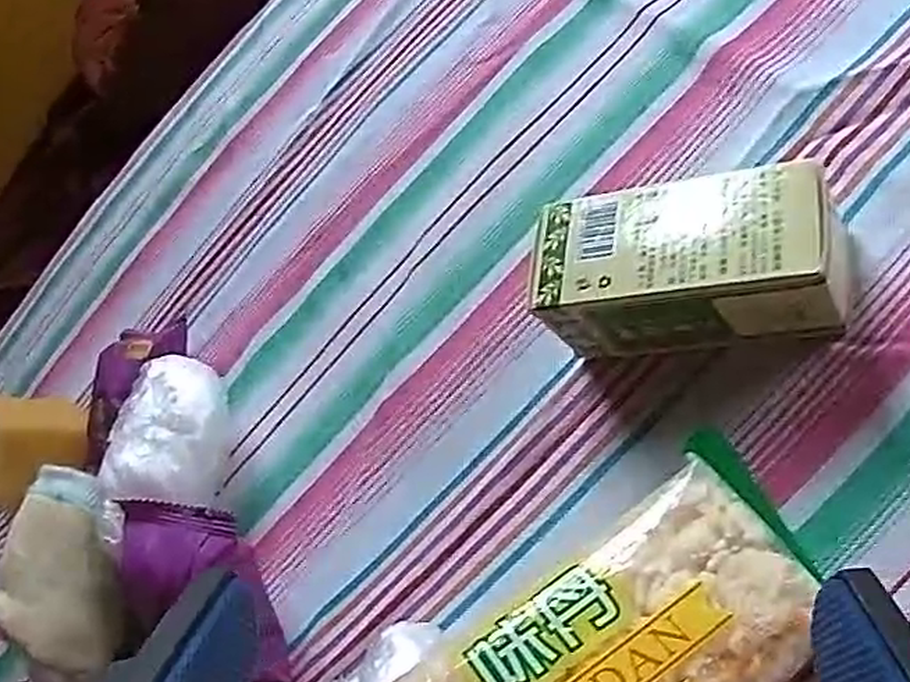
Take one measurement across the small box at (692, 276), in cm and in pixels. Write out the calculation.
Physical span ≈ 3.9 cm
Edge pixels: (683, 180), (699, 345)
Span in pixels = √((699 - 683)² + (345 - 180)²) = 166 px
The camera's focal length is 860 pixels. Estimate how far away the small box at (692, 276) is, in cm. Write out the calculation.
Distance from the camera = focal length · physical span / span in pixels = 860 · 3.9 / 166 = 20.2 cm
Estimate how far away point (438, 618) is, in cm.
21.7
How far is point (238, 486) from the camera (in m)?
0.277
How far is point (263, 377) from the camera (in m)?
0.293
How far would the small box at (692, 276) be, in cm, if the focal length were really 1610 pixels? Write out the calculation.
Distance from the camera = focal length · physical span / span in pixels = 1610 · 3.9 / 166 = 37.8 cm
